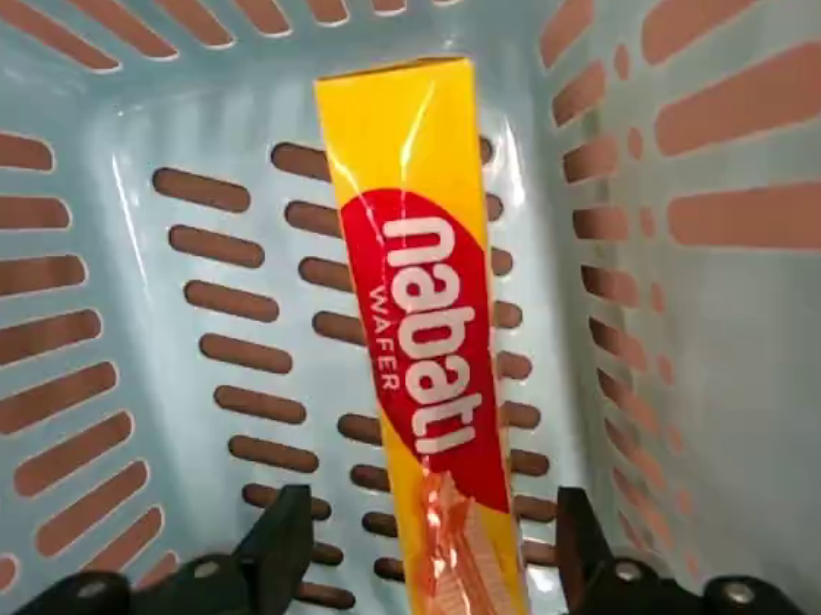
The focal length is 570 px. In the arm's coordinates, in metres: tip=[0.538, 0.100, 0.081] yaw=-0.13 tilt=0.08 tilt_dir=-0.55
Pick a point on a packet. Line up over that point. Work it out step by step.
Packet: pixel (400, 123)
Spot straight below the gripper: (436, 507)
Error right in the picture ≈ -0.006 m
Error up in the picture ≈ 0.098 m
Picture right, in the arm's axes = (cos(yaw), sin(yaw)) = (cos(-0.13), sin(-0.13)) = (0.992, -0.130)
Picture up, in the arm's axes = (-sin(yaw), cos(yaw)) = (0.130, 0.992)
Move = error right * picture right + error up * picture up = -0.006 * (0.992, -0.130) + 0.098 * (0.130, 0.992) = (0.007, 0.098) m
Target = tip + move = (0.538, 0.100) + (0.007, 0.098) = (0.545, 0.198) m
Distance to move = sqrt(0.007^2 + 0.098^2) = 0.098 m
Lined up before the move (within 0.02 m)? 0.098 >= 0.02, so no
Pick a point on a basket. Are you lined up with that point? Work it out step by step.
Basket: pixel (706, 132)
Spot straight below the gripper: (436, 507)
Error right in the picture ≈ 0.052 m
Error up in the picture ≈ 0.093 m
Picture right, in the arm's axes = (cos(yaw), sin(yaw)) = (cos(-0.13), sin(-0.13)) = (0.992, -0.130)
Picture up, in the arm's axes = (-sin(yaw), cos(yaw)) = (0.130, 0.992)
Move = error right * picture right + error up * picture up = 0.052 * (0.992, -0.130) + 0.093 * (0.130, 0.992) = (0.064, 0.085) m
Target = tip + move = (0.538, 0.100) + (0.064, 0.085) = (0.602, 0.185) m
Distance to move = sqrt(0.064^2 + 0.085^2) = 0.106 m
Lined up (within 0.02 m)? 0.106 >= 0.02, so no
